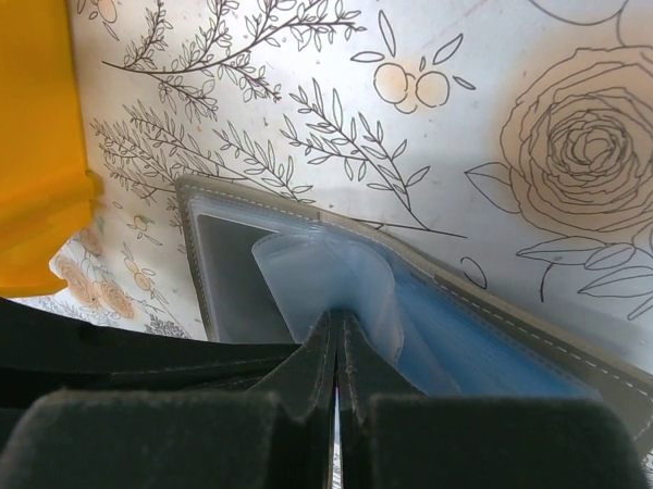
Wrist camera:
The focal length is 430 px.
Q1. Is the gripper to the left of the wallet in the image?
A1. No.

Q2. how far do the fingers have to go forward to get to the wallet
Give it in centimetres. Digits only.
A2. 1.6

